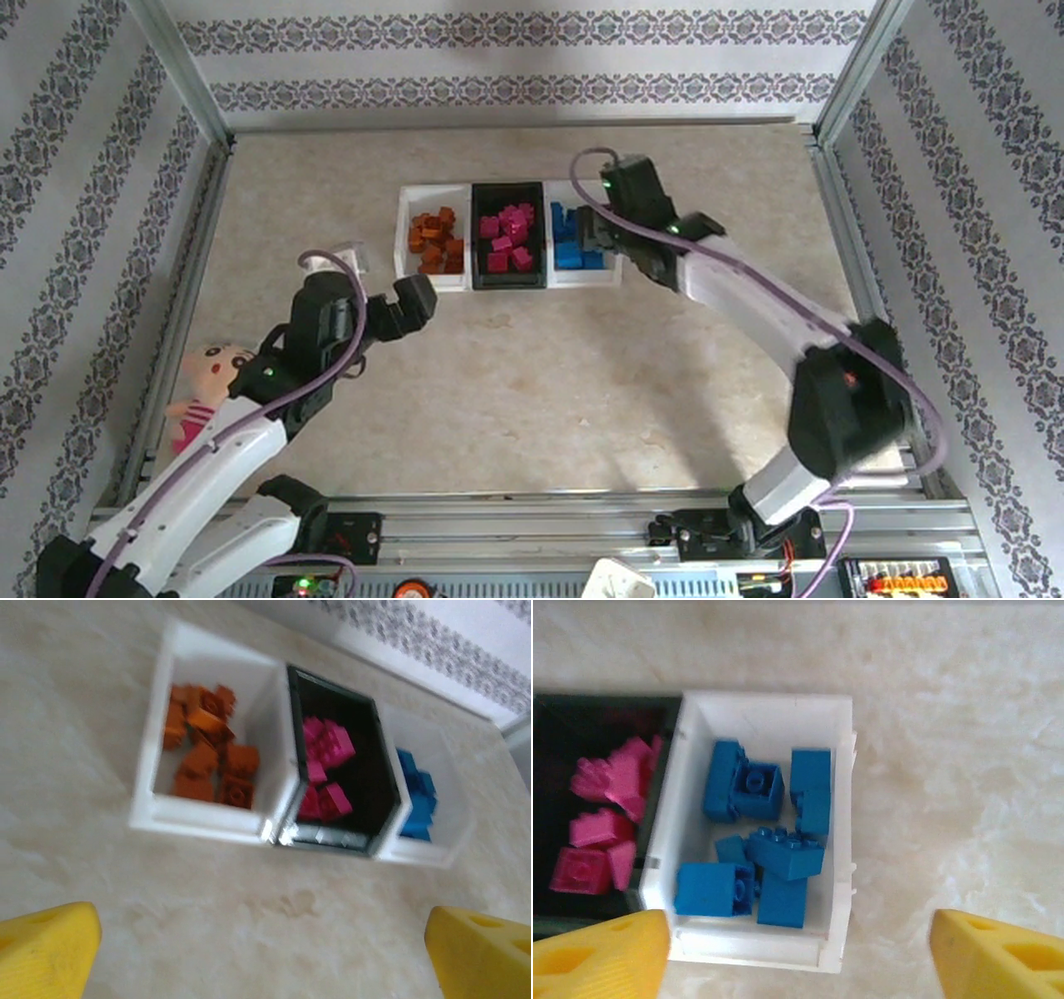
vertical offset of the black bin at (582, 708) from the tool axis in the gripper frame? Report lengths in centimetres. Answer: 3.1 up
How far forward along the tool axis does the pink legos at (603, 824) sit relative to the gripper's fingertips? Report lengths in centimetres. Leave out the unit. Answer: 14.9
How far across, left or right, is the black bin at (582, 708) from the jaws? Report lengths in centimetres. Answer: 16.2 left
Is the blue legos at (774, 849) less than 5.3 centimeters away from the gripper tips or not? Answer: no
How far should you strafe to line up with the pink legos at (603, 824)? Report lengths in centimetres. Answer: 15.0 left
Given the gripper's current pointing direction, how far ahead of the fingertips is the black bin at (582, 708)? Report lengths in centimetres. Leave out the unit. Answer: 18.2
